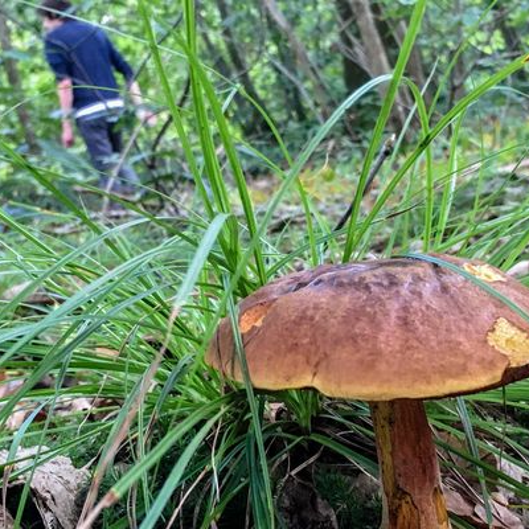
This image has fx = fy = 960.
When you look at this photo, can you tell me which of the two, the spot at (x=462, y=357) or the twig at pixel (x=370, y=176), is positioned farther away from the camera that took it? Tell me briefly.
The twig at pixel (x=370, y=176) is deeper.

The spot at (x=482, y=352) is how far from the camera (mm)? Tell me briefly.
819 millimeters from the camera.

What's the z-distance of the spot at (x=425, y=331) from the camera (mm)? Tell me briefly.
About 828 millimeters.

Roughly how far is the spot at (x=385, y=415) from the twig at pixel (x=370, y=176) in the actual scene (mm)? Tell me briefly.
~441 millimeters

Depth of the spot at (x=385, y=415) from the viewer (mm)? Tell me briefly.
Close to 926 millimeters.

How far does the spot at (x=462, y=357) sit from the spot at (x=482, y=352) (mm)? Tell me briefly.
19 millimeters

